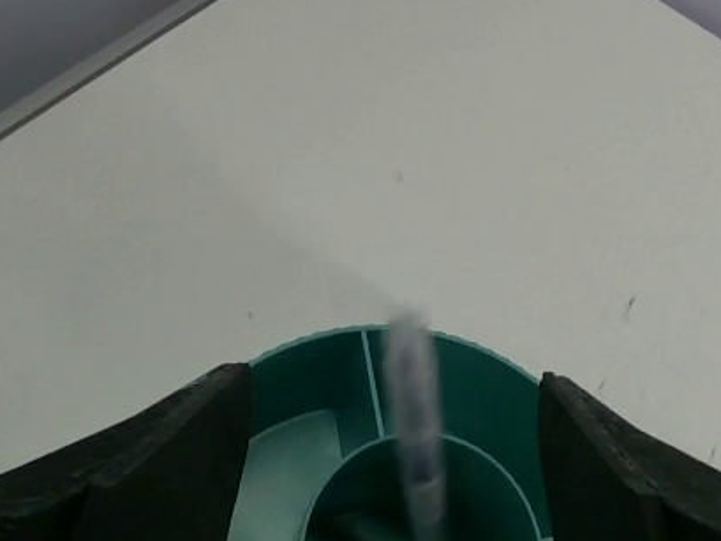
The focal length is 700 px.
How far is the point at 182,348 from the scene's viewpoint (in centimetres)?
30.7

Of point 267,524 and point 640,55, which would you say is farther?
point 640,55

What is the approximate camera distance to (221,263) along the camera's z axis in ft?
1.091

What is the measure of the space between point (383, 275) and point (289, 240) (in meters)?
0.049

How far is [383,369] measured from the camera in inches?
8.83

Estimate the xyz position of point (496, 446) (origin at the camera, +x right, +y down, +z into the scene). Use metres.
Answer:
(0.047, 0.061, 0.235)

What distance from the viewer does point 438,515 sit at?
0.662ft

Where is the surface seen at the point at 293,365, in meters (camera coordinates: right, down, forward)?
(-0.021, 0.031, 0.224)

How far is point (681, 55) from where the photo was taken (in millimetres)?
480

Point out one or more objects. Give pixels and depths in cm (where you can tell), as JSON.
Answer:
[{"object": "thin pen", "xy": [413, 411]}, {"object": "teal organizer", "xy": [471, 355], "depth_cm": 22.3}]

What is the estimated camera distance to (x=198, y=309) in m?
0.318

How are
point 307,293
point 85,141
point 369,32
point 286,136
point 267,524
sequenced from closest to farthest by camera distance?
point 267,524 < point 307,293 < point 85,141 < point 286,136 < point 369,32

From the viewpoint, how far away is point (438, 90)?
0.419 meters

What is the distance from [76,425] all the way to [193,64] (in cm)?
21.1

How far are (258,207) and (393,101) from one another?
11.2 cm

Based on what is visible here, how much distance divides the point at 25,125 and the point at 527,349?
27.0 centimetres

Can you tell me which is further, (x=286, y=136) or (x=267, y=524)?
(x=286, y=136)

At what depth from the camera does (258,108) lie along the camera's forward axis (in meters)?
0.388
